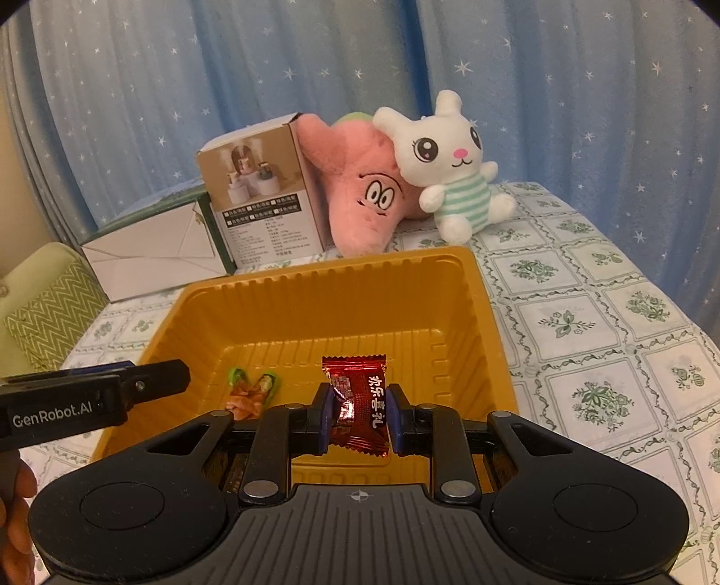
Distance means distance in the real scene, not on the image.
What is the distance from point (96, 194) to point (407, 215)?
1144 millimetres

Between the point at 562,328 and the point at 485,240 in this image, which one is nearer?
the point at 562,328

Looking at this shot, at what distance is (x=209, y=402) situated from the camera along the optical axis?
276 millimetres

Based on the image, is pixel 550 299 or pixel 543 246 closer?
pixel 550 299

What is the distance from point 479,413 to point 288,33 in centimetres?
71.2

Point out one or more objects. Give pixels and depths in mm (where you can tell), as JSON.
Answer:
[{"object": "orange plastic tray", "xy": [324, 288], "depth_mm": 283}, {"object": "green cushion", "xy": [45, 310]}, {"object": "red candy wrapper", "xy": [360, 410], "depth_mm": 131}]

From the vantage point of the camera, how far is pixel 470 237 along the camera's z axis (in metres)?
0.371

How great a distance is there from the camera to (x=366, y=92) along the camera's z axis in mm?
485

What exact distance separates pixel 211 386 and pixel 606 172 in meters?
0.771

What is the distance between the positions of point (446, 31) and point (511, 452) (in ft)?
1.961

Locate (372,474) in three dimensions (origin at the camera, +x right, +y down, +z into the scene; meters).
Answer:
(0.009, 0.106, 0.201)

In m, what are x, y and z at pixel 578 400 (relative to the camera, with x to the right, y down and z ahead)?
(0.163, 0.066, 0.206)

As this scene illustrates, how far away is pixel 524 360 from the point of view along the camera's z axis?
246mm

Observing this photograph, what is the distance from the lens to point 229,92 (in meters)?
0.630

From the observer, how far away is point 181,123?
2.109 ft

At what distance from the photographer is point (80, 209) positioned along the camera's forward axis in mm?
933

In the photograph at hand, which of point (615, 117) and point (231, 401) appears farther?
point (615, 117)

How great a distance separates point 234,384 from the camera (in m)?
0.261
